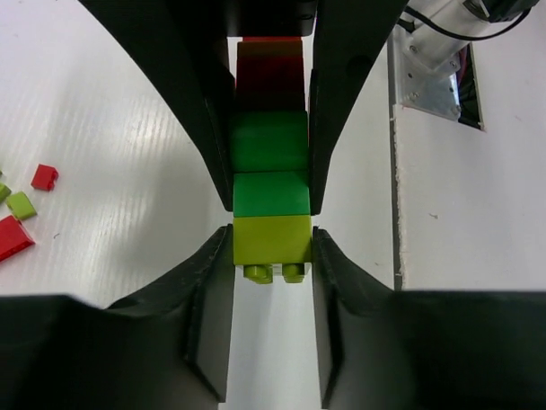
Operator: If the green brick at pixel <268, 140> and the green lego at pixel <19, 203> exchange spots in this image, where does the green brick at pixel <268, 140> sit relative to the green lego at pixel <19, 203>, left or right?
Options: right | left
Robot: left
Operator: Mirror the photo across its vertical centre line. From the green lego at pixel <19, 203>, which way is the green brick at pixel <268, 140> now, left or right?
Options: left | right
Robot: left
